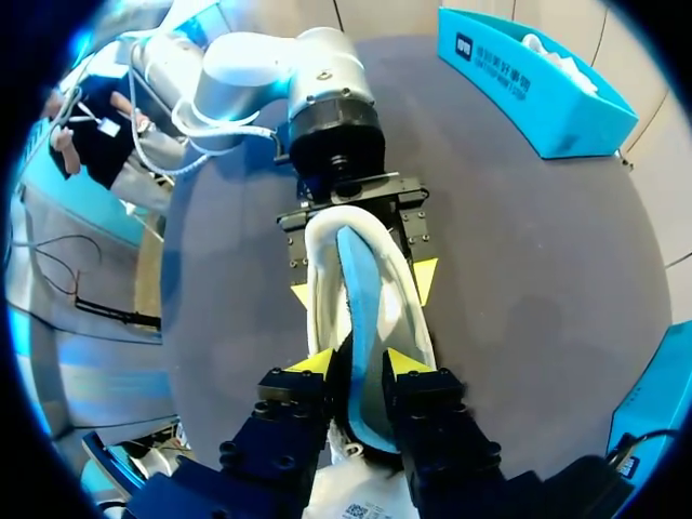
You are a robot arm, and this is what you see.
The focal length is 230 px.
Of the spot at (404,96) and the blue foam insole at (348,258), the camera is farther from the spot at (404,96).
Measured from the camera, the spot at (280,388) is 0.075 m away.
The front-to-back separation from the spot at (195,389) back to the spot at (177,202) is 0.101 m.
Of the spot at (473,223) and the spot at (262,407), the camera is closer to the spot at (262,407).
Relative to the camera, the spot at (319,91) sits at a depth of 0.165 m.
